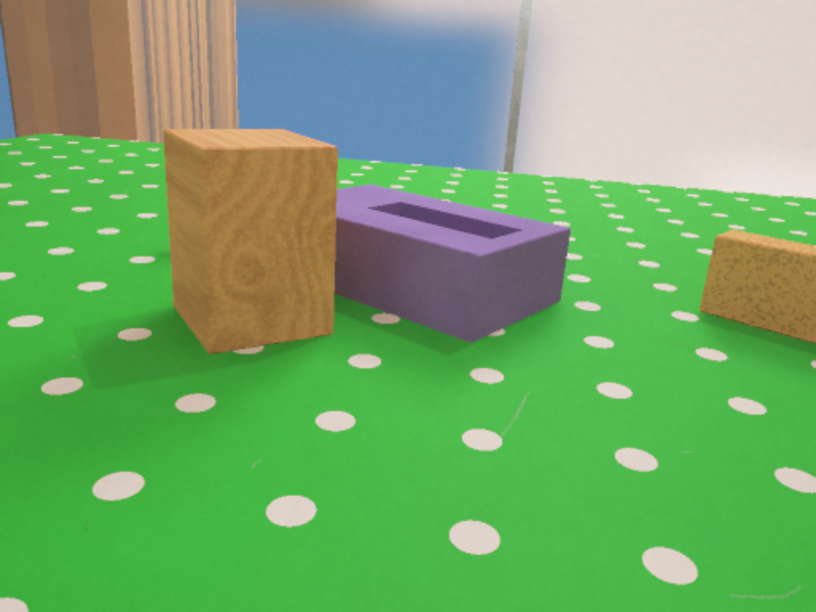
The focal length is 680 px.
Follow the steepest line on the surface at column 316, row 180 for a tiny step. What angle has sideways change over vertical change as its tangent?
~0°

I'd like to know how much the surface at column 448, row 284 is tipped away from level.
~90°

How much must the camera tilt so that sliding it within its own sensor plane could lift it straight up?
~20°

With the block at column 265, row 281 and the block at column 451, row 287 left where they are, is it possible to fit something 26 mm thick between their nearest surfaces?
No

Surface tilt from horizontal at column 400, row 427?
~0°

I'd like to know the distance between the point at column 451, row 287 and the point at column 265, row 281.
~69 mm

